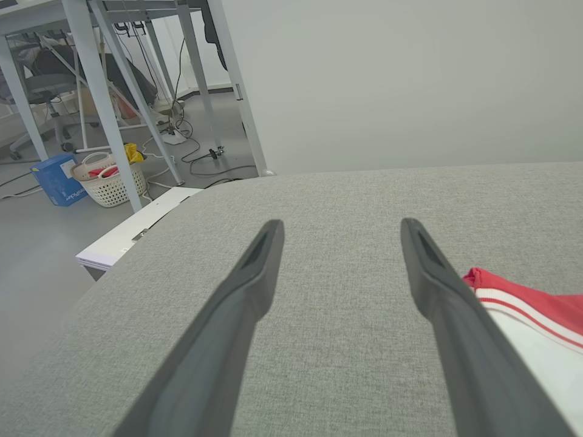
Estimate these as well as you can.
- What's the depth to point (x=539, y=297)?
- 17.5 centimeters
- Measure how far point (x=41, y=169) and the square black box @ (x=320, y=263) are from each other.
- I can't see the square black box here.
